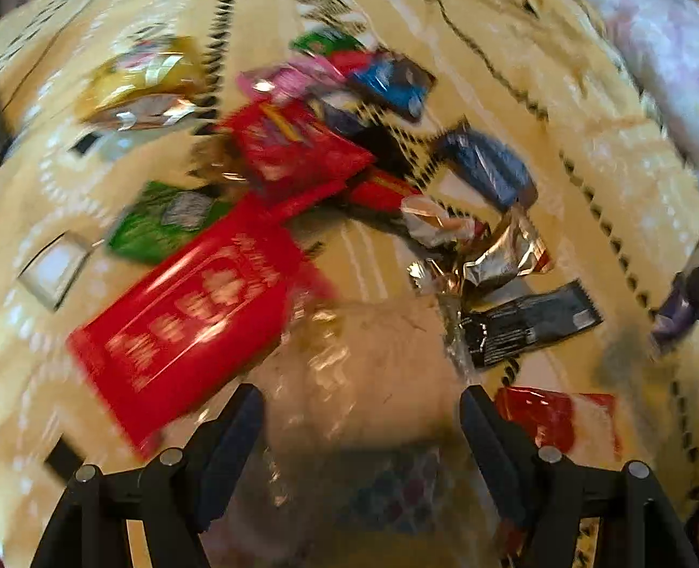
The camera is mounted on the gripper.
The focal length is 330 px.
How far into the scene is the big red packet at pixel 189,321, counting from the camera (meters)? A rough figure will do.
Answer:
Its depth is about 0.12 metres.
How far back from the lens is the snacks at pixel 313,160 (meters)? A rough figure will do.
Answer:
About 0.16 metres from the camera.
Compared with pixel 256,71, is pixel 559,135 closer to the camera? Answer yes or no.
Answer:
no
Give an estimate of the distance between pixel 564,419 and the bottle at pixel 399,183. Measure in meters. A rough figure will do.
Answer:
I can't answer that: there isn't a bottle in the photo.
